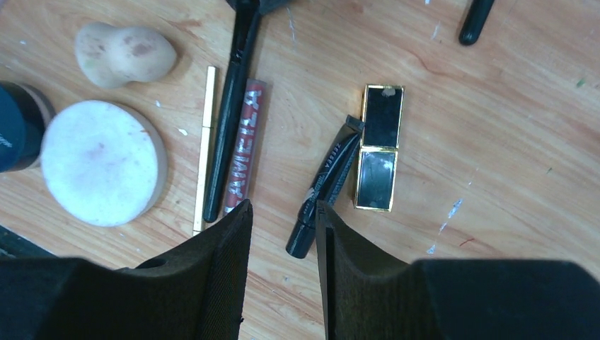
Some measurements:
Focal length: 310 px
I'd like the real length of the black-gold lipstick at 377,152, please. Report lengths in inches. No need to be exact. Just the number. 3
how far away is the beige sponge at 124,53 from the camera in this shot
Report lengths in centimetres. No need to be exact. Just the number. 18
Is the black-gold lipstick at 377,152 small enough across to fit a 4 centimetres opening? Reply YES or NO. YES
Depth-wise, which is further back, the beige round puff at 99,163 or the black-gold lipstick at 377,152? beige round puff
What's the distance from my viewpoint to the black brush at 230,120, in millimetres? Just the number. 196
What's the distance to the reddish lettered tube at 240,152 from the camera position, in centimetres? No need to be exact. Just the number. 20
